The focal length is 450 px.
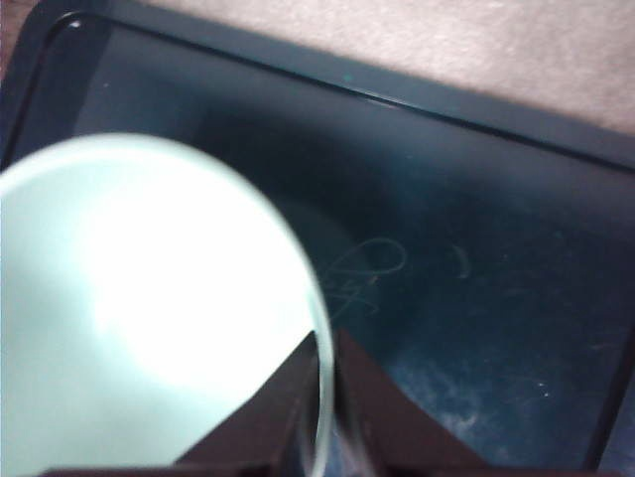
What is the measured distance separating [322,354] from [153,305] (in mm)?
77

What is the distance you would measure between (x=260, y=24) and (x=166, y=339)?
0.12 meters

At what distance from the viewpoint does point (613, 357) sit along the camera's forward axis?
143mm

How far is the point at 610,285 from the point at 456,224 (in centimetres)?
5.1

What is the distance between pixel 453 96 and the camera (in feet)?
0.51

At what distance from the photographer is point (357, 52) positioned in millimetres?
165

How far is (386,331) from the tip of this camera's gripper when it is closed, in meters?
0.04

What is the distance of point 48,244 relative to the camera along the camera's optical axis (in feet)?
0.45

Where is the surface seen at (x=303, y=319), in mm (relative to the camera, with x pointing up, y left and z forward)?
(-25, 7, 135)

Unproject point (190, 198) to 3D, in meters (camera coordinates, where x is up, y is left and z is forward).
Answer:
(0.012, 0.040, 0.133)

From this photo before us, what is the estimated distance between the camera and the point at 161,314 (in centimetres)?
15.3

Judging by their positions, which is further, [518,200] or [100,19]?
[100,19]

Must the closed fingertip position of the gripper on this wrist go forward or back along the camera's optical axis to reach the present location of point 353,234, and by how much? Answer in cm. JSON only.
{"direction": "forward", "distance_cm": 3.7}

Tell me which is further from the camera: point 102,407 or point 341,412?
point 102,407

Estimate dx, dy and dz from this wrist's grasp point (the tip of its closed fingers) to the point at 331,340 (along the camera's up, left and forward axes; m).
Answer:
(0.005, -0.001, -0.018)

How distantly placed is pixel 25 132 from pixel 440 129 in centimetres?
16.8

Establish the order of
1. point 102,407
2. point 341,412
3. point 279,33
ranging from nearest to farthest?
point 341,412 < point 102,407 < point 279,33

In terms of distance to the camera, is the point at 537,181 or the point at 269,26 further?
the point at 269,26

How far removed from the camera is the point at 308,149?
0.540ft

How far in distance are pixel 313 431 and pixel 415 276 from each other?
70 mm

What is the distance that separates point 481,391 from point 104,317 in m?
0.13

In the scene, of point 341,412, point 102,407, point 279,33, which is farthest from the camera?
point 279,33

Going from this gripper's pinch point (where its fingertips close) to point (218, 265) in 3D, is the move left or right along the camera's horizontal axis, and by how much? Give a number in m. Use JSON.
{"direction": "left", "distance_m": 0.036}

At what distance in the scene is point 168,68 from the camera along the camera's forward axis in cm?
17.6

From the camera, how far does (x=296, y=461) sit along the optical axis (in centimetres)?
8.3

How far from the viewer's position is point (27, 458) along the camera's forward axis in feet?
0.43

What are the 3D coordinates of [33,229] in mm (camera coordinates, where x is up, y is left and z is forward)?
(2, 85, 131)
